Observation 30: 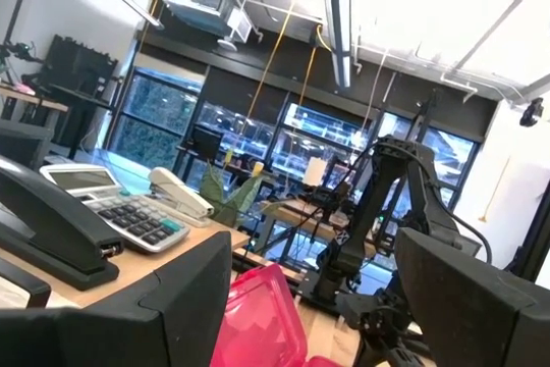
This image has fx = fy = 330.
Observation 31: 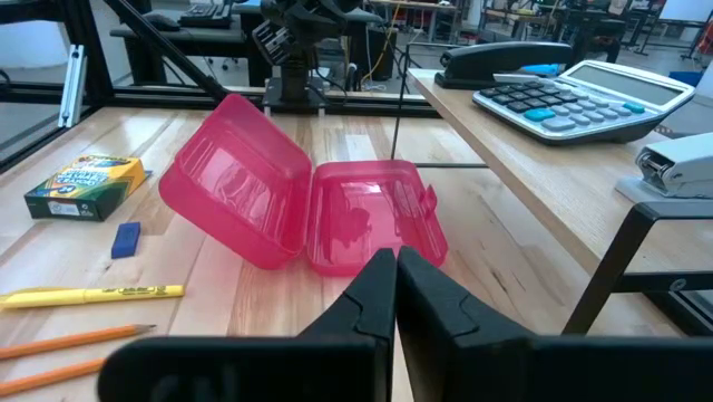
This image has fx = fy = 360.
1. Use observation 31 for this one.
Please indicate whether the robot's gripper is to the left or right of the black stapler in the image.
Left.
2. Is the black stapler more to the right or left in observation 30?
Left.
